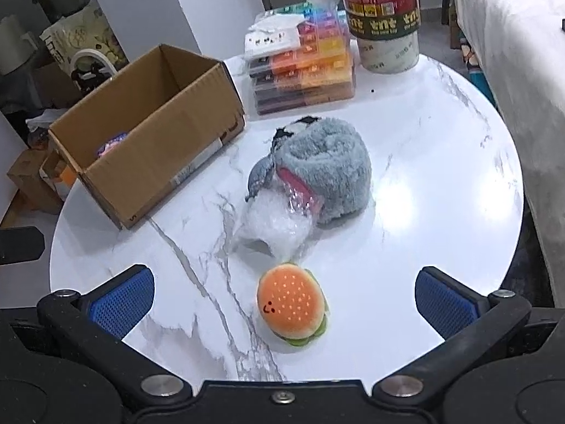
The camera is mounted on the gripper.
With only a small cloth at hand, which would be harder to cover completely, the burger-shaped plush at (291, 301) or the cardboard box at (176, 101)?

The cardboard box.

If the length of the burger-shaped plush at (291, 301) is found by multiplying the length of the cardboard box at (176, 101) by some factor, would a factor smaller than 1 be wrong?

No.

